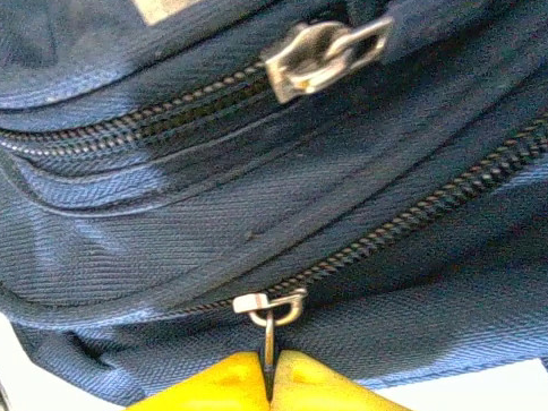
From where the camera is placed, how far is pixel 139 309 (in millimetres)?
80

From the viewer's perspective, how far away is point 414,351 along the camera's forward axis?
3.42 inches

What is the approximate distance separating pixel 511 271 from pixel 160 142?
70mm

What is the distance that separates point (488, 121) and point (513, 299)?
0.119 feet

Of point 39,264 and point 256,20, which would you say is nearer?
point 256,20

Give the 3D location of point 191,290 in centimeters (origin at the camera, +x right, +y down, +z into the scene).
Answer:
(-1.4, 1.5, 7.7)

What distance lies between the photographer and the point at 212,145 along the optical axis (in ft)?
0.24

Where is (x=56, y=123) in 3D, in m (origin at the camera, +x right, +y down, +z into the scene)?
(-0.034, -0.013, 0.068)

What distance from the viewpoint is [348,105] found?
0.233ft

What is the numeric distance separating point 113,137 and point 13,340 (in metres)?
0.34

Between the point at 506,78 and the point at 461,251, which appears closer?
the point at 506,78

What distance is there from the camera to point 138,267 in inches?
3.22

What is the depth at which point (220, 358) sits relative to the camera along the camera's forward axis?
94 millimetres

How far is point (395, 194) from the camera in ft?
0.23

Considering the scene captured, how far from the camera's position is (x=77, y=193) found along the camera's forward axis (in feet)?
0.26

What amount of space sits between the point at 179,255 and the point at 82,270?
0.073 feet

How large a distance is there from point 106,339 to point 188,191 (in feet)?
0.16

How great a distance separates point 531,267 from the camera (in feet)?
0.28

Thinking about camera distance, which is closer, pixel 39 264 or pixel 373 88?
pixel 373 88

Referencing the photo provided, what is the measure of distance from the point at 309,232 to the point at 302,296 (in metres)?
0.02

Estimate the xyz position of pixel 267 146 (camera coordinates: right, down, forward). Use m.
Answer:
(-0.001, -0.010, 0.073)
